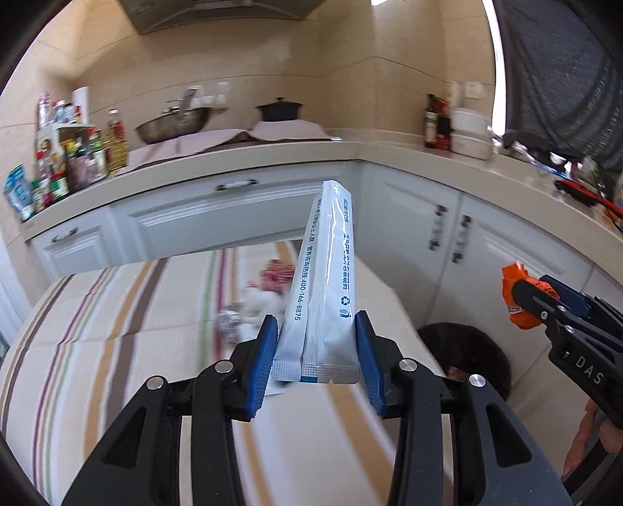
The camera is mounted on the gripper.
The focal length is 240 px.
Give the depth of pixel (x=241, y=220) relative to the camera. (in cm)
Roughly 68.7 cm from the viewpoint.
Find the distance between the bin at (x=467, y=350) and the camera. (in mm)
Looks like 469 mm.
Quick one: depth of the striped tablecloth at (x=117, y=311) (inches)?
Its depth is about 11.1 in.
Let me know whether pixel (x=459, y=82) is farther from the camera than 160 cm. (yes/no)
no
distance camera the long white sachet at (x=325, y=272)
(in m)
Estimated at 0.126 m.
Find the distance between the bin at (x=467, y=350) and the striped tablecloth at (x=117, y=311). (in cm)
approx 73.4 cm
